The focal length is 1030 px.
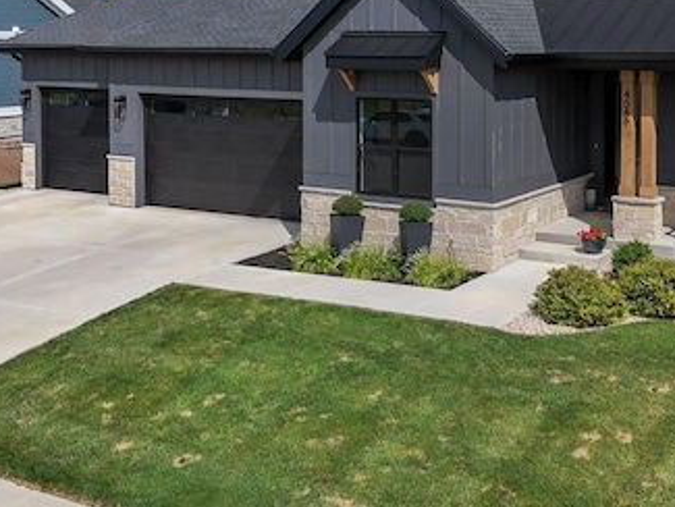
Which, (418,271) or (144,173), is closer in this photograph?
(418,271)

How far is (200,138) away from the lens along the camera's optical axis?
2111cm

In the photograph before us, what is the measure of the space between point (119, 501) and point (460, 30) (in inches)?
349

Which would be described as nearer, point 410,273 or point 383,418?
point 383,418

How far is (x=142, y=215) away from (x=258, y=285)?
6676 millimetres

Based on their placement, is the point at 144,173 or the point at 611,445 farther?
the point at 144,173

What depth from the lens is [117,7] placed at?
80.2 feet

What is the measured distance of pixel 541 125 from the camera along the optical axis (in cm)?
1660

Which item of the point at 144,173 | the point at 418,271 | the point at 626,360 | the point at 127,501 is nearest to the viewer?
the point at 127,501

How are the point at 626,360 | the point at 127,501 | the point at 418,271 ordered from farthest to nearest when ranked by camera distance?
the point at 418,271 > the point at 626,360 > the point at 127,501

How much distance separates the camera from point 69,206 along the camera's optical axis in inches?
874

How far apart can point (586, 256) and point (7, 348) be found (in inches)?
318

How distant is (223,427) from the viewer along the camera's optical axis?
34.9ft

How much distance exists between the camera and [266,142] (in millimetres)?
20210

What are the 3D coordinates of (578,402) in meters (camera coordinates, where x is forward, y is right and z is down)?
(10.37, 2.43, 1.50)

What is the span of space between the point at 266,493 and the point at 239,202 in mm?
11987

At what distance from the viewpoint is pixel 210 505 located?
9.14m

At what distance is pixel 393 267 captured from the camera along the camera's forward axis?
1571 cm

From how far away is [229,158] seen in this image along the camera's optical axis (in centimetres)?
2076

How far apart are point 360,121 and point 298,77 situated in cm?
294

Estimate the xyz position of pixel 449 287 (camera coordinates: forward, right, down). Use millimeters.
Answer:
(14798, 1611, 491)

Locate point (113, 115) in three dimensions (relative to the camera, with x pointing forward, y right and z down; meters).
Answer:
(22.06, -4.66, -2.91)

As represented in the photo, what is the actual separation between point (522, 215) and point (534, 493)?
25.5 ft
